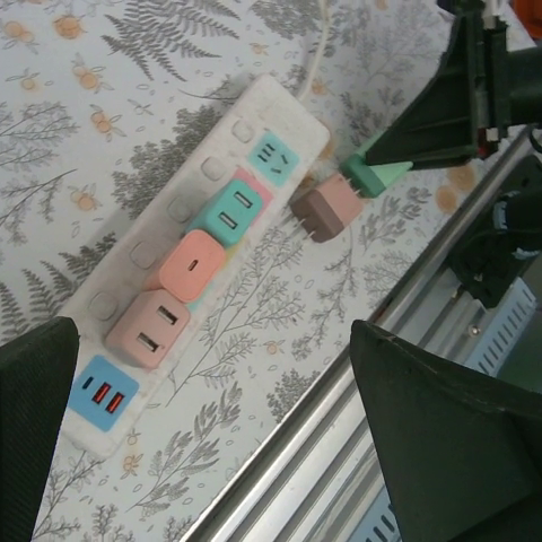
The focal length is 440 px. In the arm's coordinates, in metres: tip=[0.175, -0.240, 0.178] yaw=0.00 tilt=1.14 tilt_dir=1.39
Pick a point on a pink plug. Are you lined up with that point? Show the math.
Pink plug: at (146, 328)
Going straight down, the gripper lands at: (148, 346)
Error right in the picture ~ -0.002 m
Error up in the picture ~ 0.009 m
Picture right, in the arm's axes = (cos(yaw), sin(yaw)) = (cos(0.00), sin(0.00)) = (1.000, 0.000)
Picture up, in the arm's axes = (-sin(yaw), cos(yaw)) = (0.000, 1.000)
Move = error right * picture right + error up * picture up = -0.002 * (1.000, 0.000) + 0.009 * (0.000, 1.000) = (-0.002, 0.009) m
New position = tip + move = (0.175, -0.240) + (-0.002, 0.009) = (0.173, -0.231) m
Distance to move = sqrt((-0.002)**2 + 0.009**2) = 0.009 m
Lined up (within 0.02 m)? 0.009 < 0.02, so yes
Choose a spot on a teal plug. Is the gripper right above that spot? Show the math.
Teal plug: at (234, 210)
Going straight down, the gripper lands at: (148, 346)
Error right in the picture ~ 0.048 m
Error up in the picture ~ 0.081 m
Picture right, in the arm's axes = (cos(yaw), sin(yaw)) = (cos(0.00), sin(0.00)) = (1.000, 0.000)
Picture up, in the arm's axes = (-sin(yaw), cos(yaw)) = (0.000, 1.000)
Move = error right * picture right + error up * picture up = 0.048 * (1.000, 0.000) + 0.081 * (0.000, 1.000) = (0.048, 0.081) m
New position = tip + move = (0.175, -0.240) + (0.048, 0.081) = (0.223, -0.159) m
Distance to move = sqrt(0.048**2 + 0.081**2) = 0.094 m
Lined up (within 0.02 m)? 0.094 >= 0.02, so no
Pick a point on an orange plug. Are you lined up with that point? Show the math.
Orange plug: at (193, 263)
Going straight down, the gripper lands at: (148, 346)
Error right in the picture ~ 0.026 m
Error up in the picture ~ 0.048 m
Picture right, in the arm's axes = (cos(yaw), sin(yaw)) = (cos(0.00), sin(0.00)) = (1.000, 0.000)
Picture up, in the arm's axes = (-sin(yaw), cos(yaw)) = (0.000, 1.000)
Move = error right * picture right + error up * picture up = 0.026 * (1.000, 0.000) + 0.048 * (0.000, 1.000) = (0.026, 0.048) m
New position = tip + move = (0.175, -0.240) + (0.026, 0.048) = (0.201, -0.192) m
Distance to move = sqrt(0.026**2 + 0.048**2) = 0.055 m
Lined up (within 0.02 m)? 0.055 >= 0.02, so no
